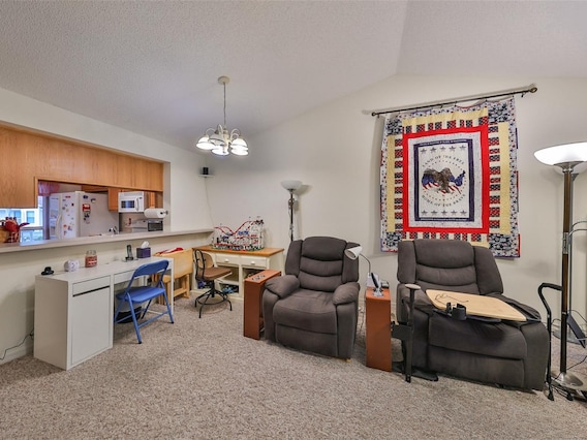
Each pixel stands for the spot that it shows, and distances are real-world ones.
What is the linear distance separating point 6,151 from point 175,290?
94.7 inches

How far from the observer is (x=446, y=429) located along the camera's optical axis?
156 centimetres

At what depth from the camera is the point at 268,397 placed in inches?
69.5

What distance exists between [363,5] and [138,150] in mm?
3057

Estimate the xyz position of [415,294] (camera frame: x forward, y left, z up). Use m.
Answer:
(2.29, -1.08, -0.67)

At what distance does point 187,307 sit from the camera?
3364mm

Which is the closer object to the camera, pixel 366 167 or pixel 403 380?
pixel 403 380

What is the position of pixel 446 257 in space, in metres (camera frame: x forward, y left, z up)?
(2.61, -1.53, -0.38)

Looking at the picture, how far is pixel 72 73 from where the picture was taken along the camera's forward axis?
207 centimetres

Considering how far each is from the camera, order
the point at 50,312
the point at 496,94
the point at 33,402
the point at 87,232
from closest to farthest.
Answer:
the point at 33,402, the point at 50,312, the point at 496,94, the point at 87,232

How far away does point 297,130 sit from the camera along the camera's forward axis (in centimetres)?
382

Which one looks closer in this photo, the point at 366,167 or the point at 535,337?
the point at 535,337

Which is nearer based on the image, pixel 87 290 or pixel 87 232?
pixel 87 290

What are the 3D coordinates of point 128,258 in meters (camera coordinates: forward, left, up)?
(2.99, 2.05, -0.48)

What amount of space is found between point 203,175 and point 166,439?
370cm

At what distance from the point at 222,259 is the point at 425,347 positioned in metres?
2.75

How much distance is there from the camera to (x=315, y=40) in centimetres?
240

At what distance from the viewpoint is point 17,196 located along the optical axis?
2.26 m

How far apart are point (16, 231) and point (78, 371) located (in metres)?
1.49

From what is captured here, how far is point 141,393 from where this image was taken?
5.71ft

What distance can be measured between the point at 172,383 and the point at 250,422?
0.72m

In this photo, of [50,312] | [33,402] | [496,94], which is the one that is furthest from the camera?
[496,94]

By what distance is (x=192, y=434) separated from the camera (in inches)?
56.8
